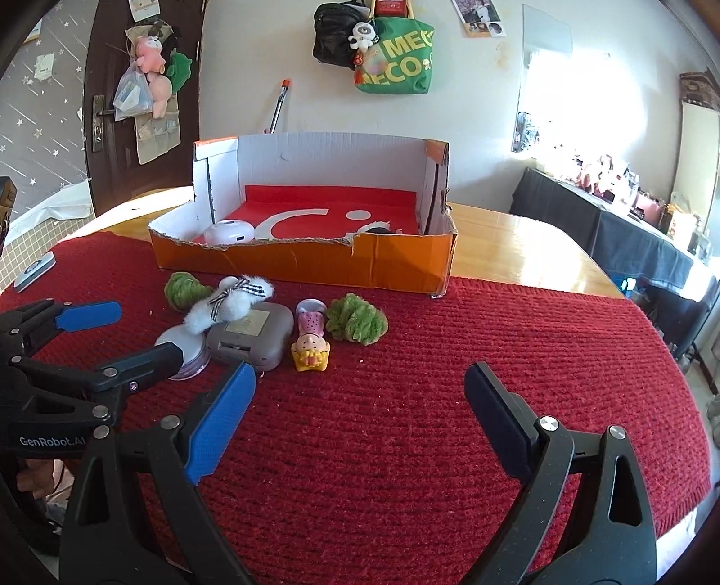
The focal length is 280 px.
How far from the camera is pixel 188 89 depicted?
3.441ft

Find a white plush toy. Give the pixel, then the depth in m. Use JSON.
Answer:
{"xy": [234, 302], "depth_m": 0.148}

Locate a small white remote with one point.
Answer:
(33, 270)

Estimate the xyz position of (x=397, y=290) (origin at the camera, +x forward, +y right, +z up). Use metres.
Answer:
(0.221, 0.032, -0.002)

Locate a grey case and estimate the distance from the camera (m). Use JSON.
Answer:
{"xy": [252, 337], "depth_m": 0.146}

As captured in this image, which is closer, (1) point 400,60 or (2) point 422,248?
(2) point 422,248

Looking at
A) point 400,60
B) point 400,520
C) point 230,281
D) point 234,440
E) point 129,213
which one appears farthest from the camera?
point 400,60

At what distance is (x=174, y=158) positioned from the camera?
1.175m

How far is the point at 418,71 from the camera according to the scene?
0.868 metres

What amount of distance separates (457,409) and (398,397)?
0.110ft

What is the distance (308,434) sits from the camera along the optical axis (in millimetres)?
119

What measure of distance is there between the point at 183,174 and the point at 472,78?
1.608 metres

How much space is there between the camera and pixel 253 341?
0.144 metres

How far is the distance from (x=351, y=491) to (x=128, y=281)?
275 millimetres

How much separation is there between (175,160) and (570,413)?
1752 millimetres

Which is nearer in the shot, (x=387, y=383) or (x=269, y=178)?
(x=387, y=383)

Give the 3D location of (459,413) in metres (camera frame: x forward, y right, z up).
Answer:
(0.131, 0.054, -0.067)

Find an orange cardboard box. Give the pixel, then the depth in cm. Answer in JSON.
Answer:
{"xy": [315, 266], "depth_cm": 20.1}

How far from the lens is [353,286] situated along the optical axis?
223 millimetres

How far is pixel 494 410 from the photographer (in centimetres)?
7.8

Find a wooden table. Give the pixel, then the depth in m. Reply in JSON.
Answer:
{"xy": [517, 243], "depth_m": 0.346}

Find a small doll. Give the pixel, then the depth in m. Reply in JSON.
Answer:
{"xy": [310, 342], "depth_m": 0.148}

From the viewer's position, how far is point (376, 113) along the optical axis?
1130 mm
